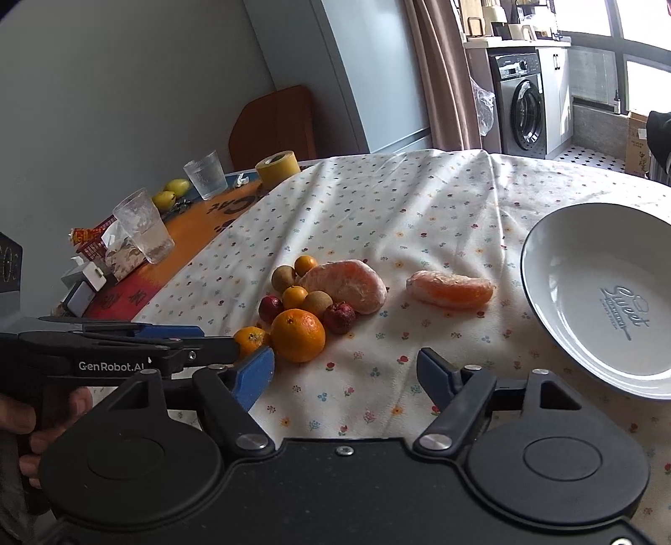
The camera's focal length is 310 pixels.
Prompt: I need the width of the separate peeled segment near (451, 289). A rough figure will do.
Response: Around 3 cm.

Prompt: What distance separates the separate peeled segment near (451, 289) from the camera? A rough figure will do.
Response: Around 23 cm.

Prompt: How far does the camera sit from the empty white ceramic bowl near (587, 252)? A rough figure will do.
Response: Around 22 cm.

